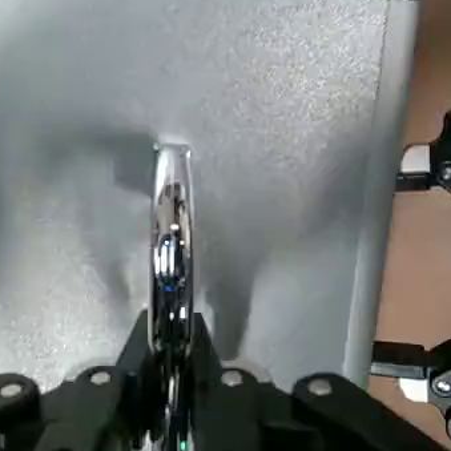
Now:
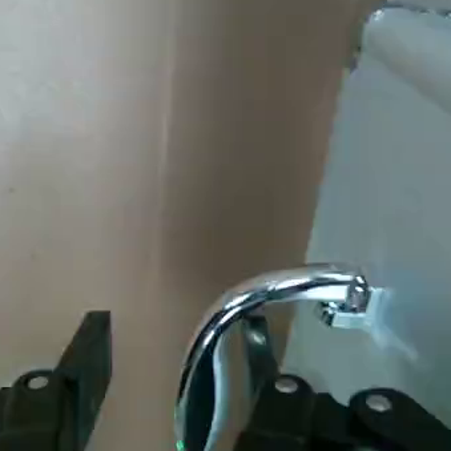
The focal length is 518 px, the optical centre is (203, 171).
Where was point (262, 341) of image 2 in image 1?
on the gripper
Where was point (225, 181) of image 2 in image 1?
out of view
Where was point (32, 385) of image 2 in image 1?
on the gripper
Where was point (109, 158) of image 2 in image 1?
out of view
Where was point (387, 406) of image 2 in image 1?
on the gripper
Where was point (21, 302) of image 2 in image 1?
out of view
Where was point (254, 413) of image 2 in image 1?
on the gripper
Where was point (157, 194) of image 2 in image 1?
out of view
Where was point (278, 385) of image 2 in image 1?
on the gripper
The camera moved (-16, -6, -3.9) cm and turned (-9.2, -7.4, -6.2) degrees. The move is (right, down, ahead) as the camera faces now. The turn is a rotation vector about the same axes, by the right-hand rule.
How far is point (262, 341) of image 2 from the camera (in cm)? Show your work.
In image 1: it moves with the camera, so can't triangulate
Depth by eye ≈ 13.5 cm
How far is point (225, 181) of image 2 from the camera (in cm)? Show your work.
In image 1: out of view, so can't triangulate
Depth by eye ≈ 36.4 cm
